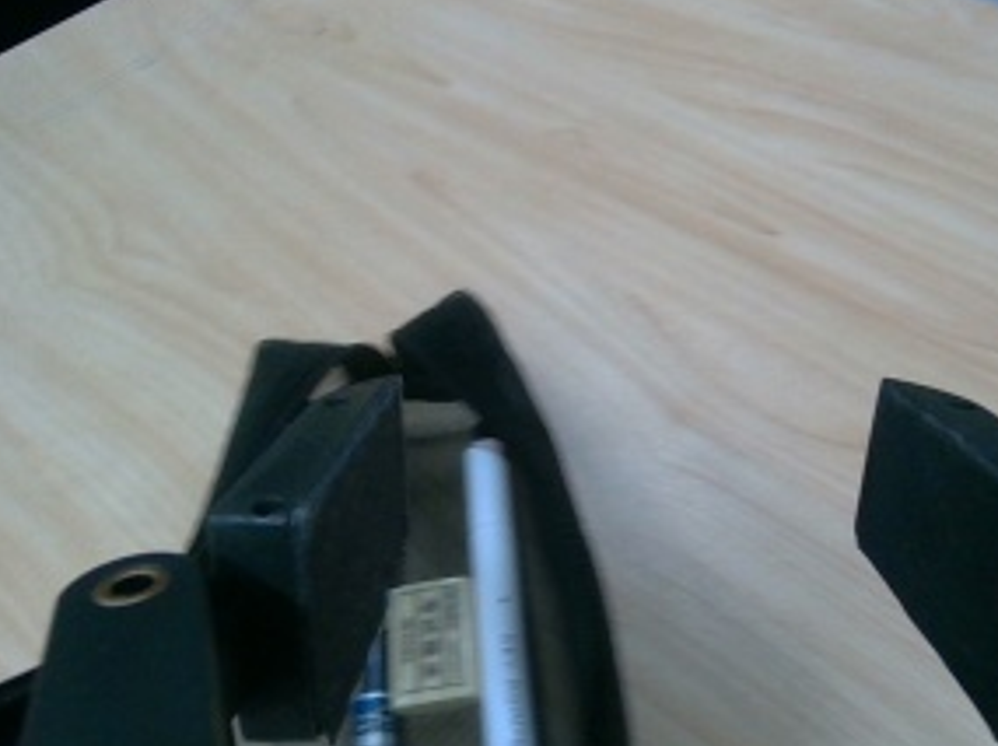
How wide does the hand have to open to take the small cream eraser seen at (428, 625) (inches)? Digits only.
0.9
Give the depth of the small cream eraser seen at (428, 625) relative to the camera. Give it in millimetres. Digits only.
208
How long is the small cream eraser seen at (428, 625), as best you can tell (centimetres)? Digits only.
3.4
